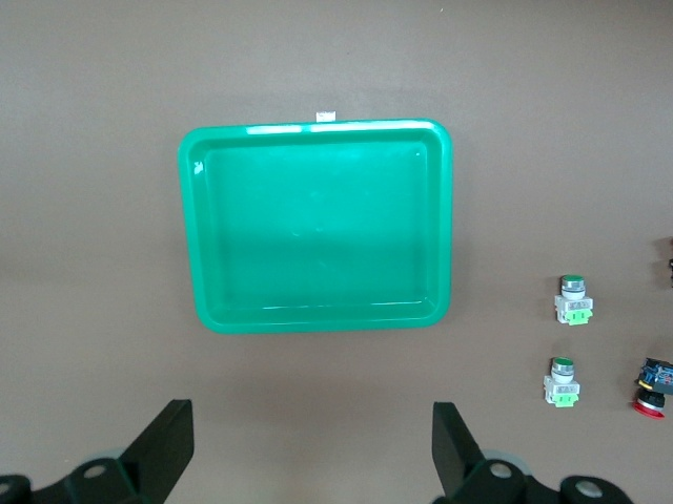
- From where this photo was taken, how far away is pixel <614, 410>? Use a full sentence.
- Seen from the camera, pixel <614, 410> lies at a depth of 59.8 centimetres.
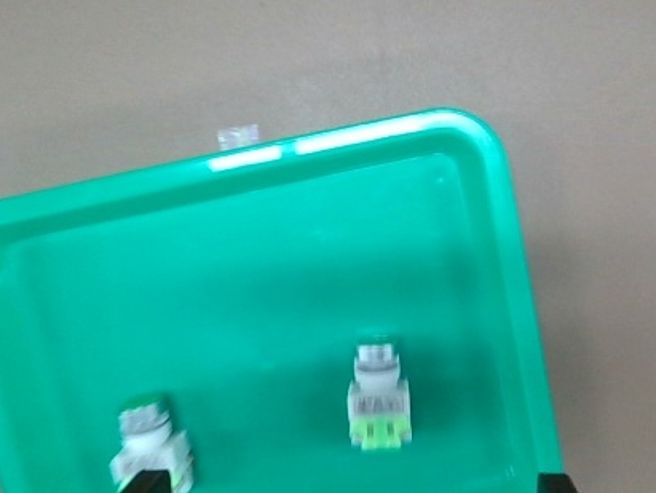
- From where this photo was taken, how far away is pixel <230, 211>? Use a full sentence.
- Seen from the camera, pixel <230, 211> lies at a depth of 38.7 centimetres.
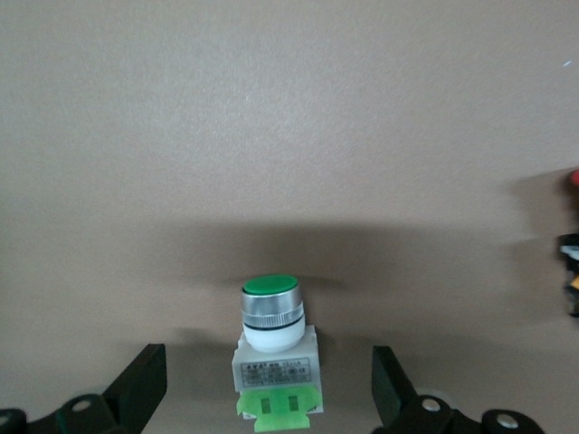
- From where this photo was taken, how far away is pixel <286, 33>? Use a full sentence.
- Seen from the camera, pixel <286, 33> lies at a depth of 15.6 centimetres.
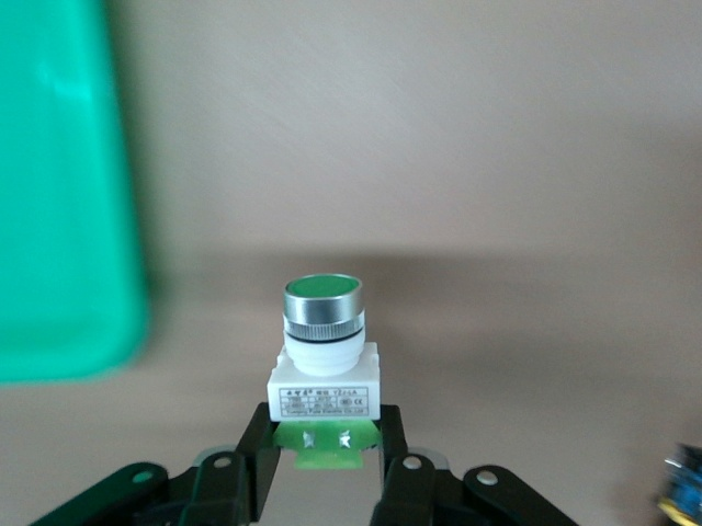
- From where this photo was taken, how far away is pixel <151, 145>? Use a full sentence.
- Seen from the camera, pixel <151, 145> lies at a depth of 21.3 centimetres.
